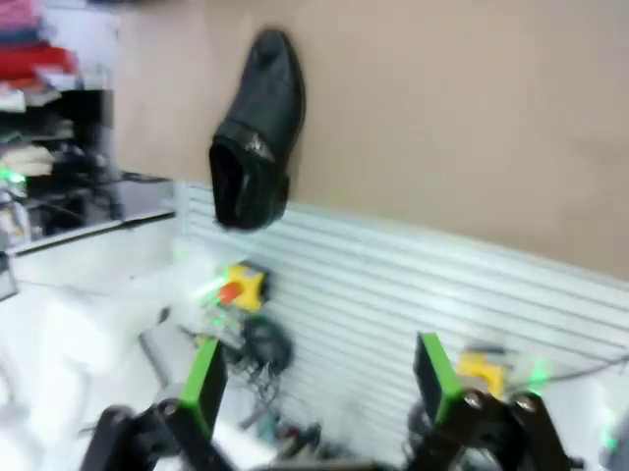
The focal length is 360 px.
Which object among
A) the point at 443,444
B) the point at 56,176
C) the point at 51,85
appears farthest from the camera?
the point at 56,176

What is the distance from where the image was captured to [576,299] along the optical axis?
0.427 m

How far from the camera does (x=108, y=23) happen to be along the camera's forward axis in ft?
7.667

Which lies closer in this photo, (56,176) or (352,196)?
(352,196)

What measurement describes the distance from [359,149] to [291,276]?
14.31 inches

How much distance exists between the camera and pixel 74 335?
52.0 centimetres

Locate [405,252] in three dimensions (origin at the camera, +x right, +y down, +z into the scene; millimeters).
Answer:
(148, 17, 571)

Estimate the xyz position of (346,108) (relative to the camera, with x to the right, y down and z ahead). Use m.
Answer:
(0.039, -0.163, 0.416)

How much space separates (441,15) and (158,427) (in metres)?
0.426

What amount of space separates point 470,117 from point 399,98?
84mm

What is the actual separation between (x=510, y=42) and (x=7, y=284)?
105.8cm

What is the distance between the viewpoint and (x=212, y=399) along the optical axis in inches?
4.57

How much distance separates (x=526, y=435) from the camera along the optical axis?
76 millimetres

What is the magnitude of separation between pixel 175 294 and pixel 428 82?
2.062 feet

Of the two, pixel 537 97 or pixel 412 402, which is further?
pixel 412 402

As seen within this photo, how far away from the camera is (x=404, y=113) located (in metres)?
0.380

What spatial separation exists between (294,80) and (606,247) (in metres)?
0.415

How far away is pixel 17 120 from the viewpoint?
3.774 feet

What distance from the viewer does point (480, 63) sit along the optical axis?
317mm

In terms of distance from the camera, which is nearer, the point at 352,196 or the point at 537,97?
the point at 537,97

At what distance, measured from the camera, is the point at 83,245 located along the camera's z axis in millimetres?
1154

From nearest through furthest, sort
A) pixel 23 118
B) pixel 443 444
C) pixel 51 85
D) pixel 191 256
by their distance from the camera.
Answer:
1. pixel 443 444
2. pixel 191 256
3. pixel 23 118
4. pixel 51 85

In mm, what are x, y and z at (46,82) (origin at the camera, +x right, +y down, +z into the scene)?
(-1293, -769, 1254)
